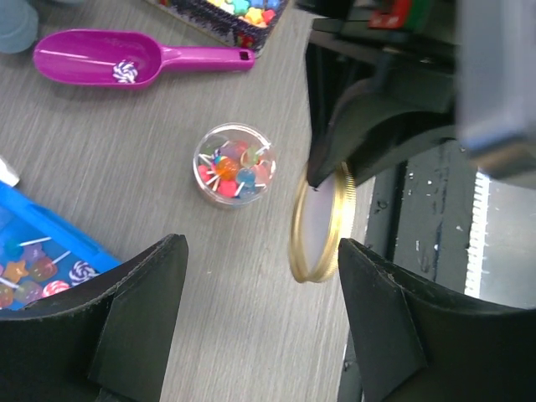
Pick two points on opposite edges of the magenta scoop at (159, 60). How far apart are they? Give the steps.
True size ≈ 22.9 cm
Edges: (33, 54), (252, 66)
Size in the image = √((252 - 33)² + (66 - 54)²) = 219 px
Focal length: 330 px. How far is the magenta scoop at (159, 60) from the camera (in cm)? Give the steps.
Distance = focal length · true size / size in the image = 330 · 22.9 / 219 = 34.5 cm
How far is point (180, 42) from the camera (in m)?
0.406
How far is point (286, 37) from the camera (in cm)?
43.9
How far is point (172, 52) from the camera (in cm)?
35.8
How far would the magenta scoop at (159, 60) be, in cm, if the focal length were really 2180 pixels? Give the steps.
Distance = focal length · true size / size in the image = 2180 · 22.9 / 219 = 228.0 cm
